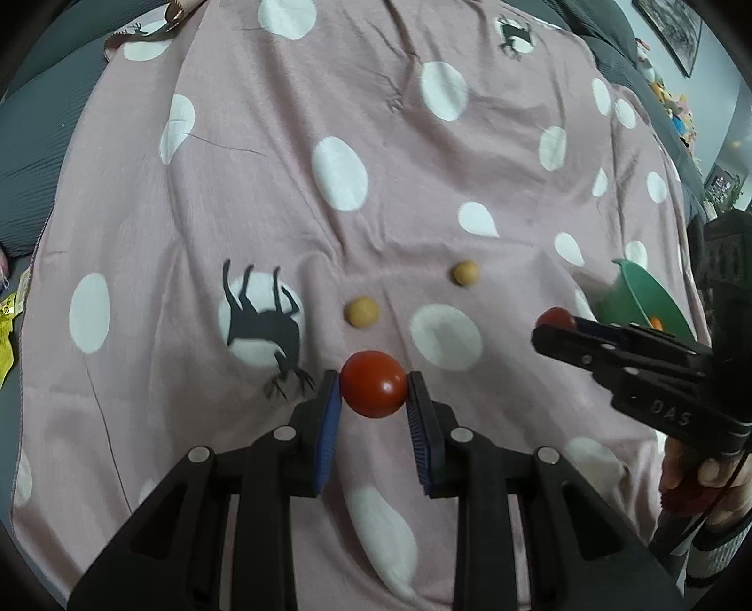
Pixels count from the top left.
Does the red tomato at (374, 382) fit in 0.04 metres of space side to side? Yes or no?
Yes

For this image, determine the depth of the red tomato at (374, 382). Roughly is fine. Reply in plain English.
Depth: 0.11 metres.

